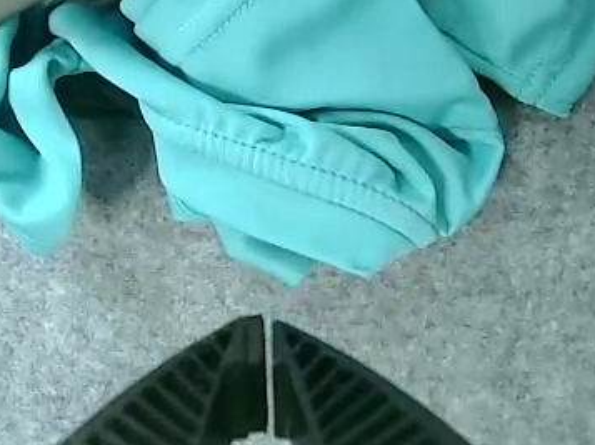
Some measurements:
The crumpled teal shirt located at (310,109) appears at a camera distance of 21.9 centimetres.
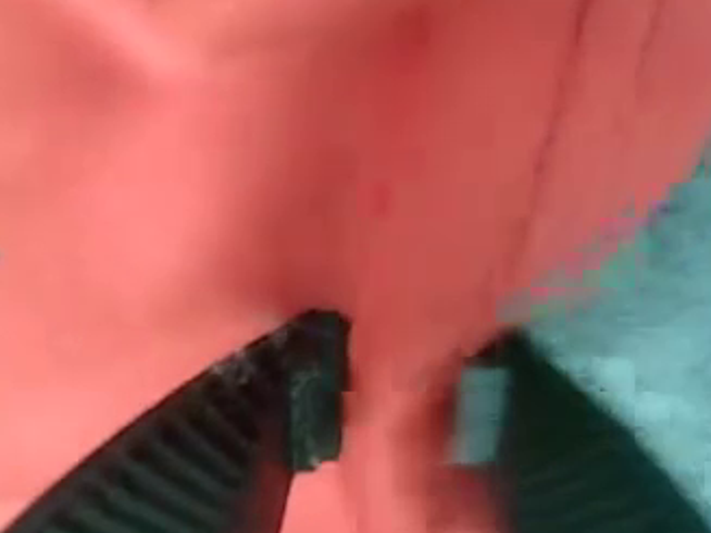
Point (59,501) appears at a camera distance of 9.5 centimetres.
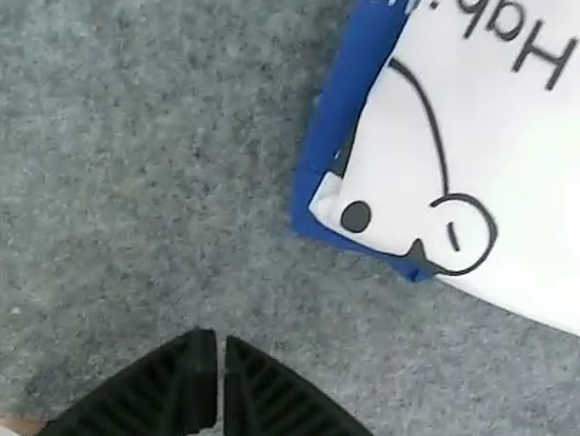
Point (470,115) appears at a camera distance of 21.7 centimetres.
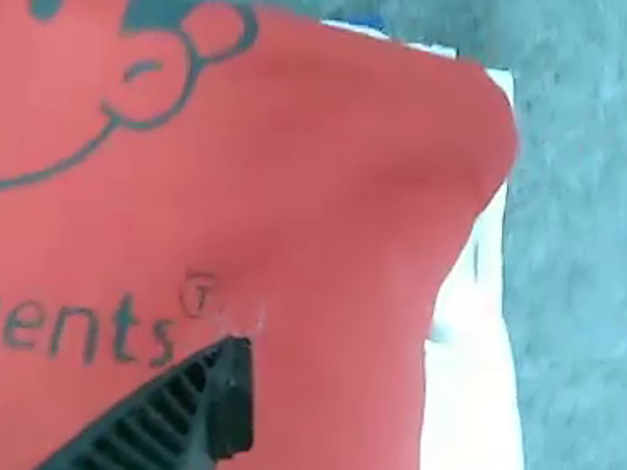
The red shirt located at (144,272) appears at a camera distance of 18.7 centimetres.
